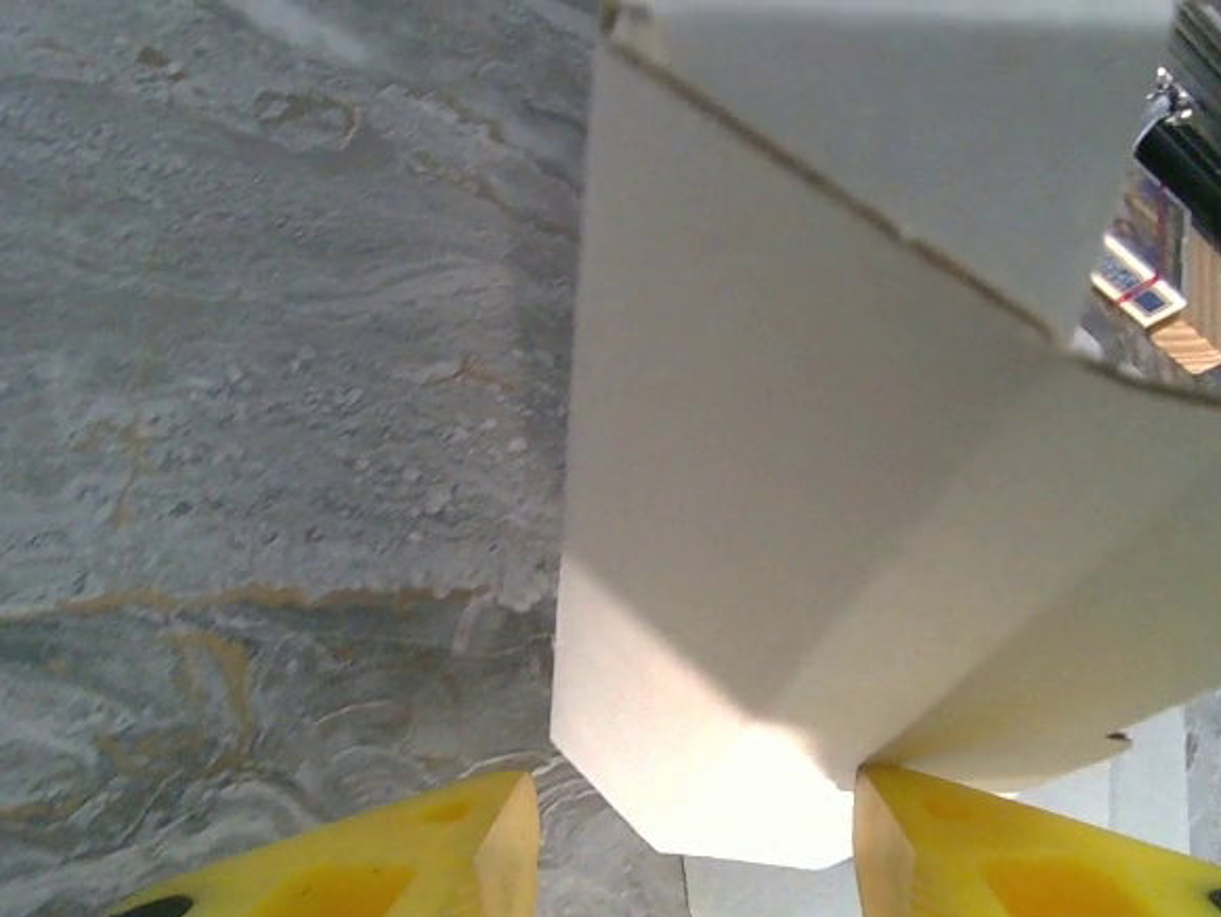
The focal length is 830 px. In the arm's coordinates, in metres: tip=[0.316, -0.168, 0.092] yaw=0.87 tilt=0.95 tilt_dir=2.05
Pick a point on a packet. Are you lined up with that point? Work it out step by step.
Packet: pixel (1150, 265)
Where the gripper would land if lowered straight down: (501, 831)
Gap right in the picture ≈ 0.228 m
Gap up in the picture ≈ 0.204 m
Picture right, in the arm's axes = (cos(yaw), sin(yaw)) = (cos(0.87), sin(0.87)) = (0.645, 0.764)
Picture up, in the arm's axes = (-sin(yaw), cos(yaw)) = (-0.764, 0.645)
Move = gap right × picture right + gap up × picture up = 0.228 × (0.645, 0.764) + 0.204 × (-0.764, 0.645) = (-0.009, 0.306) m
New position = tip + move = (0.316, -0.168) + (-0.009, 0.306) = (0.307, 0.138) m
Length of the move = √((-0.009)² + 0.306²) = 0.306 m
Lined up (within 0.02 m)? 0.306 ≥ 0.02, so no
